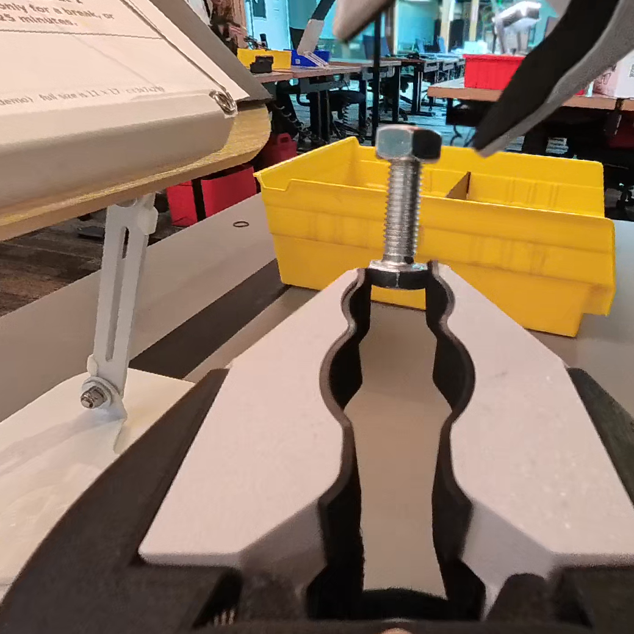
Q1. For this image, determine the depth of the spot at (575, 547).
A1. Approx. 5.8 centimetres

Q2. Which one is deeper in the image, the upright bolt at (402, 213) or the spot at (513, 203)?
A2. The spot at (513, 203)

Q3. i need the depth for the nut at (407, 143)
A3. Approx. 12.1 centimetres

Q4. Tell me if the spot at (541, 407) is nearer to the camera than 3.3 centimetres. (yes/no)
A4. No

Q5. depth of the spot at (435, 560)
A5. Approx. 21.3 centimetres

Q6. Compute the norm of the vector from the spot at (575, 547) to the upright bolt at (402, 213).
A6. Approx. 9.2 centimetres

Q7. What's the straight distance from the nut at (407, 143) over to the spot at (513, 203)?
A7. Approx. 44.7 centimetres

